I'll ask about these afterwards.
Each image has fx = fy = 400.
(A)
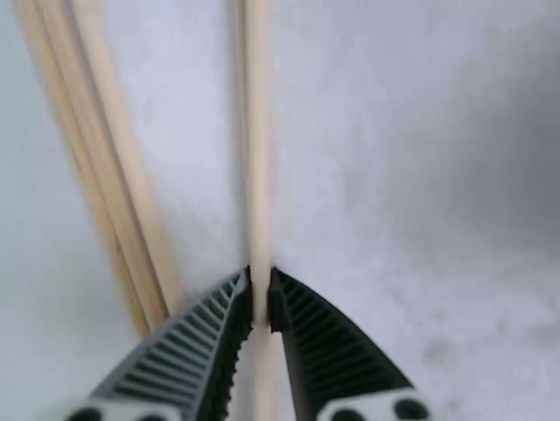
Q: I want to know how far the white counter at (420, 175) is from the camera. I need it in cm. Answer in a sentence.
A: The camera is 12.0 cm from the white counter at (420, 175).
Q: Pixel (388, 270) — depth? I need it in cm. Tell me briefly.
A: 13.2 cm from the camera.
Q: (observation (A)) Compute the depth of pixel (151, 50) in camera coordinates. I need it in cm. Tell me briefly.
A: Maybe 11.2 cm.
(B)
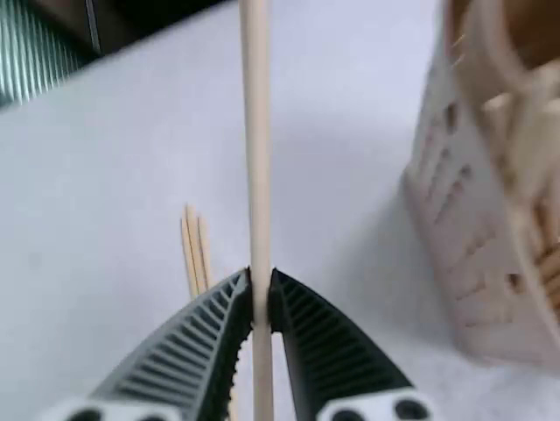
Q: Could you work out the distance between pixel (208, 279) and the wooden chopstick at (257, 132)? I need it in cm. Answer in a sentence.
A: It's about 21.6 cm.
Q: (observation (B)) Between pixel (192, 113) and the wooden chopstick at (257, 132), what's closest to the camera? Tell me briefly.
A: The wooden chopstick at (257, 132), by the look of it.
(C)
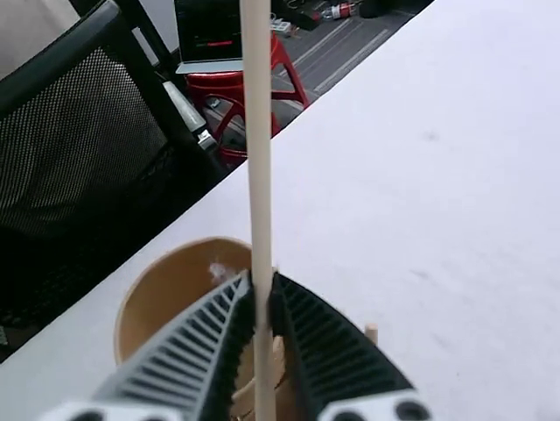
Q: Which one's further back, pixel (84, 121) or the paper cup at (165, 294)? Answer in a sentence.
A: The more distant is pixel (84, 121).
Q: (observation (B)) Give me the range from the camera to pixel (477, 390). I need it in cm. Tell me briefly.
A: 25.2 cm from the camera.
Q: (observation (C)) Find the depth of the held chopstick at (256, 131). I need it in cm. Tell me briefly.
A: Close to 11.4 cm.
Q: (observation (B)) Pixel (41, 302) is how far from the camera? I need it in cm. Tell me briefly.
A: 34.4 cm, roughly.
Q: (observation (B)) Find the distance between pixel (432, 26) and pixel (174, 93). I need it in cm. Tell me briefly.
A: About 22.2 cm apart.
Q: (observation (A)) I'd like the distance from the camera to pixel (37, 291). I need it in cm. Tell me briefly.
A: Roughly 14.2 cm.
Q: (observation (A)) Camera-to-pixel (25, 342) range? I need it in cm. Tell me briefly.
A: Around 15.1 cm.
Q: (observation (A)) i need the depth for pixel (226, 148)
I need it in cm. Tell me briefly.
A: Depth: 12.2 cm.
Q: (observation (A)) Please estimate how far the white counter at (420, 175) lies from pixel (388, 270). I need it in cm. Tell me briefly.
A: roughly 3.3 cm
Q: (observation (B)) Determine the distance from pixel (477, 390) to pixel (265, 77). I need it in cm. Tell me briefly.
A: roughly 24.6 cm
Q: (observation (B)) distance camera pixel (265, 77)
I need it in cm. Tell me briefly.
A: 10.9 cm, roughly.
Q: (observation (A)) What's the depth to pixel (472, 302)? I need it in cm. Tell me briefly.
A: Roughly 13.5 cm.
